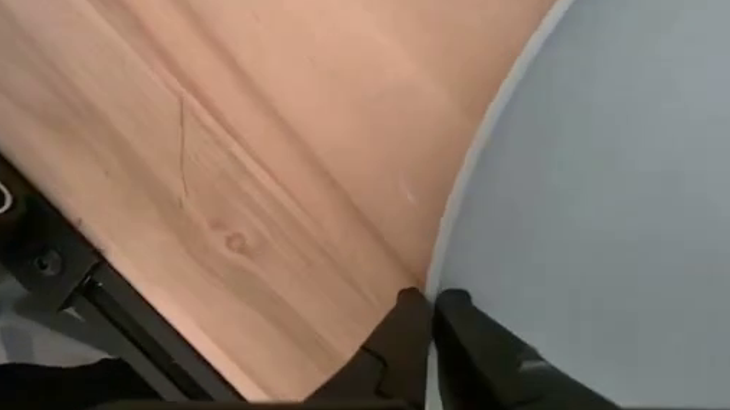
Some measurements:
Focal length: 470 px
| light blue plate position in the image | x=658, y=180 |
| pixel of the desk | x=255, y=151 |
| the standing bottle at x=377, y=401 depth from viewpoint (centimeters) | Not in frame |
